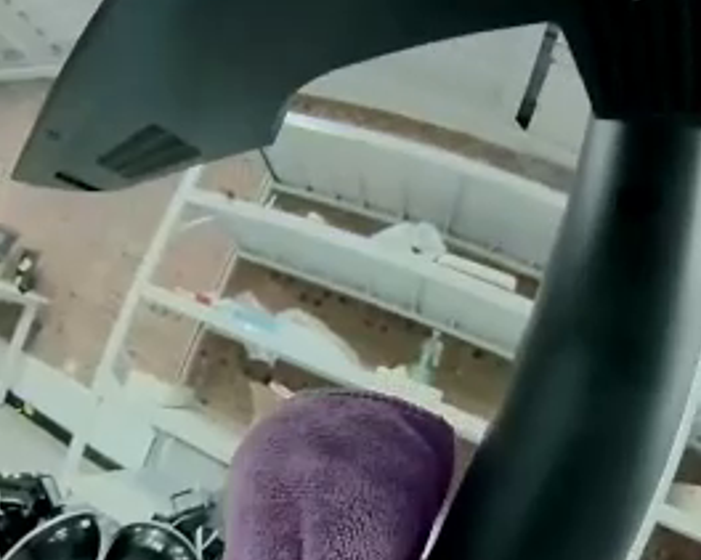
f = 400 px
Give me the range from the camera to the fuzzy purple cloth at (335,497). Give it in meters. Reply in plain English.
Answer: Seen from the camera, the fuzzy purple cloth at (335,497) lies at a depth of 0.094m.
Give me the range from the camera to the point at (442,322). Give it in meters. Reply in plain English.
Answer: Seen from the camera, the point at (442,322) lies at a depth of 1.870m.
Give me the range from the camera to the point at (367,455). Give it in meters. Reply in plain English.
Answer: Seen from the camera, the point at (367,455) lies at a depth of 0.104m.
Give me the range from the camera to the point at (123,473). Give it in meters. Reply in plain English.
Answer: Seen from the camera, the point at (123,473) lies at a depth of 1.549m.
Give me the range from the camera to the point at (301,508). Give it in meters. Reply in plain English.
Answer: Seen from the camera, the point at (301,508) lies at a depth of 0.092m.
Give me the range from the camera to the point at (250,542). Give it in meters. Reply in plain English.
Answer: Seen from the camera, the point at (250,542) lies at a depth of 0.089m.
